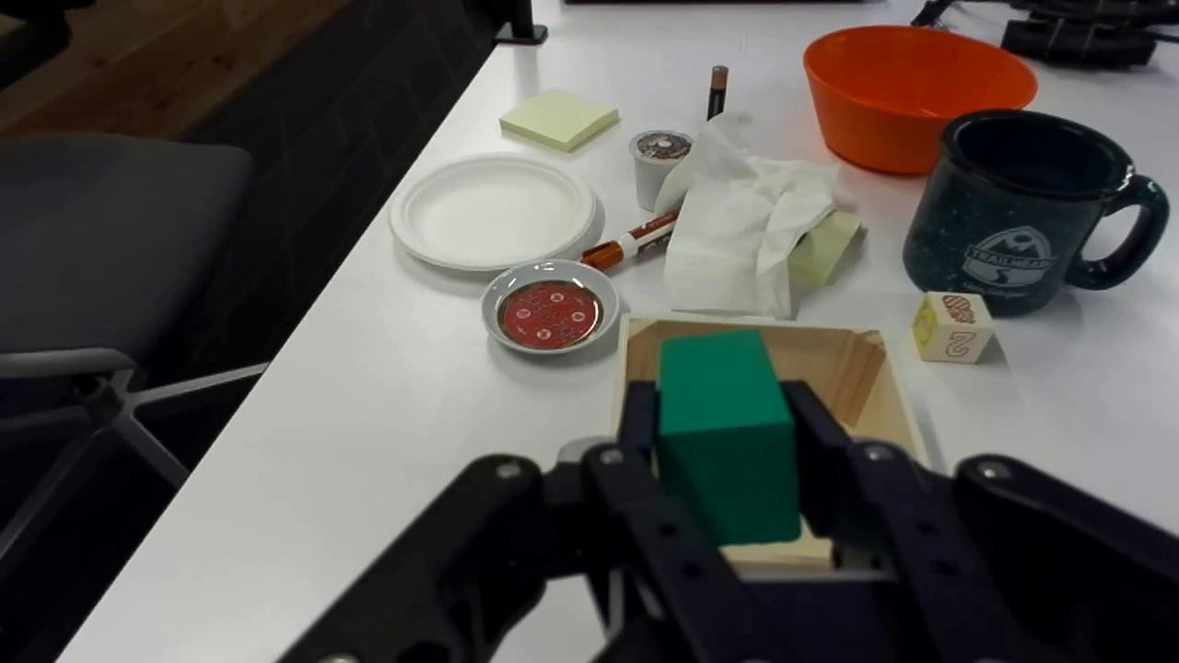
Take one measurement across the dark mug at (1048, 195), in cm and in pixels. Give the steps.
True size ≈ 12.4 cm
Edge pixels: (1006, 317), (1074, 122)
Size in pixels = √((1074 - 1006)² + (317 - 122)²) = 207 px
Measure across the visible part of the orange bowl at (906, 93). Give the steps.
True size ≈ 15.8 cm
Edge pixels: (813, 97), (1024, 107)
Size in pixels = √((1024 - 813)² + (107 - 97)²) = 211 px
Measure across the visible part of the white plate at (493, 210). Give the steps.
True size ≈ 15.1 cm
Edge pixels: (392, 231), (597, 194)
Size in pixels = √((597 - 392)² + (231 - 194)²) = 208 px
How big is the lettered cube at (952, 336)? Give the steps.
True size ≈ 4.0 cm
Edge pixels: (951, 362), (954, 294)
Size in pixels = √((954 - 951)² + (362 - 294)²) = 68 px
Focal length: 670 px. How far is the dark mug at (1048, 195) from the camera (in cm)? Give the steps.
Distance from the camera = focal length · true size / size in pixels = 670 · 12.4 / 207 = 40.1 cm
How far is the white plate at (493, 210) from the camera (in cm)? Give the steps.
Distance from the camera = focal length · true size / size in pixels = 670 · 15.1 / 208 = 48.6 cm
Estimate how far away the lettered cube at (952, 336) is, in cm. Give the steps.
Distance from the camera = focal length · true size / size in pixels = 670 · 4.0 / 68 = 39.4 cm
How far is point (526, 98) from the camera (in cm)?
65.6
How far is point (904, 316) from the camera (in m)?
0.425
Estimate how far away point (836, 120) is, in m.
0.531
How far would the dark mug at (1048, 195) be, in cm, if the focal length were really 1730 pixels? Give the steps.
Distance from the camera = focal length · true size / size in pixels = 1730 · 12.4 / 207 = 103.6 cm
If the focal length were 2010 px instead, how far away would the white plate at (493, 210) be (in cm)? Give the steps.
Distance from the camera = focal length · true size / size in pixels = 2010 · 15.1 / 208 = 145.9 cm
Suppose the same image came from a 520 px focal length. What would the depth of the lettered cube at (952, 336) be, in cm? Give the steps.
Distance from the camera = focal length · true size / size in pixels = 520 · 4.0 / 68 = 30.6 cm
